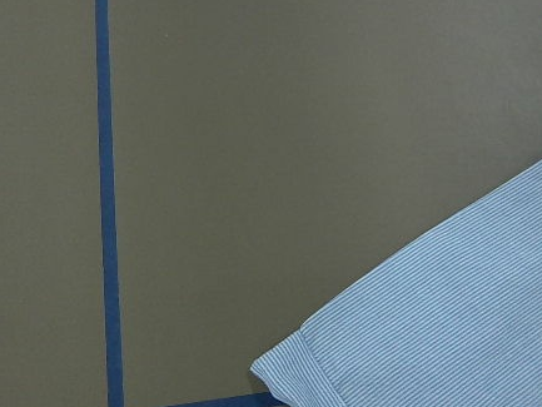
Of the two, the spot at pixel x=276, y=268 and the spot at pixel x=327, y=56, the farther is the spot at pixel x=327, y=56.
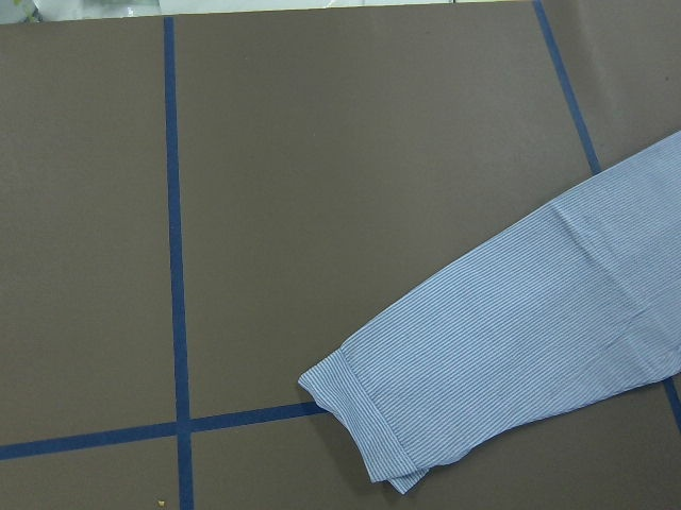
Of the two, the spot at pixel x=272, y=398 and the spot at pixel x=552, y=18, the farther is the spot at pixel x=552, y=18.
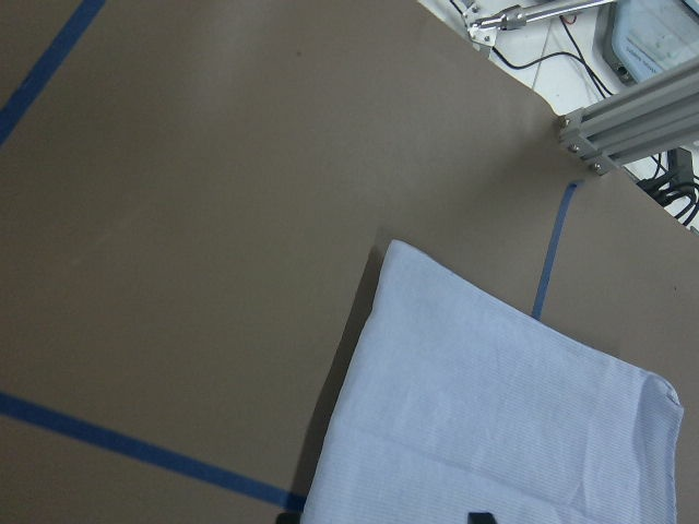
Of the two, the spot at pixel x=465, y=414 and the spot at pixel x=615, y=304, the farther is the spot at pixel x=615, y=304.
